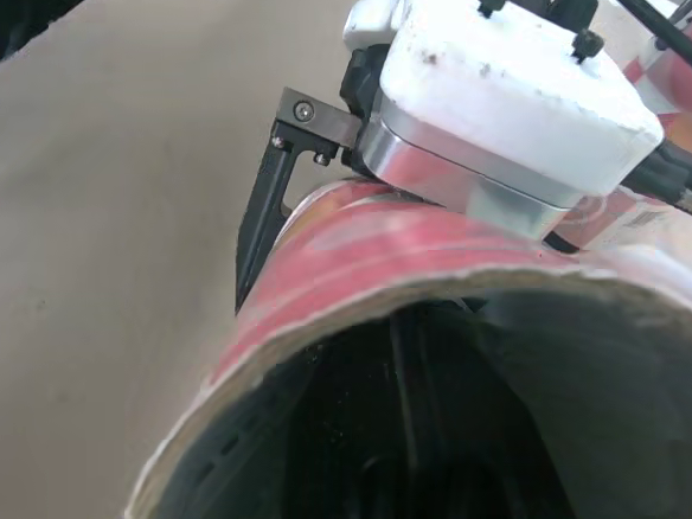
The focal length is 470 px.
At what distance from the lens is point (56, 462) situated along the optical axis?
5.81 inches

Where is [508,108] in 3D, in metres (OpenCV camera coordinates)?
(0.025, -0.023, 0.070)

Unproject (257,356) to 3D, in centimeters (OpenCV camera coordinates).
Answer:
(-1.1, 1.2, 5.7)

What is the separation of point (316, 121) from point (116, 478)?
13.1 cm

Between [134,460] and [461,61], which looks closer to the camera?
[461,61]

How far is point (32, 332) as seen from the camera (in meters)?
0.166

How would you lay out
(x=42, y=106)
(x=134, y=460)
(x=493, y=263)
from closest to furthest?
(x=493, y=263), (x=134, y=460), (x=42, y=106)

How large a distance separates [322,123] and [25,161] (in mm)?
152

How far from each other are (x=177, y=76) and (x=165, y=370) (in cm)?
16.9

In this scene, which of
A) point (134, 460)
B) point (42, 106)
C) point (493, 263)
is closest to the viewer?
point (493, 263)

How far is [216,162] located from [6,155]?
0.088 metres

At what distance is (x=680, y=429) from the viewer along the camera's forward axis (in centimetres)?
6.6

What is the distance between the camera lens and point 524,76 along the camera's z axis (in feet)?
0.226

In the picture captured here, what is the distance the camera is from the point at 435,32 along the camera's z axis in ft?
0.235

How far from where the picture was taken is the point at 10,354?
0.524ft

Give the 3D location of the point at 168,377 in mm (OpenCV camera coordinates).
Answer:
(-66, 44, 173)

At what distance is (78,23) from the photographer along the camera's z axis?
0.835ft

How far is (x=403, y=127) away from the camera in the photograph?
7.4 centimetres

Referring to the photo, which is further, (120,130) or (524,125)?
(120,130)

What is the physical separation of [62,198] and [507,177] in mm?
191

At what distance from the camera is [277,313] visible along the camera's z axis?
0.061 meters

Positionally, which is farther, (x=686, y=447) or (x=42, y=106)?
(x=42, y=106)
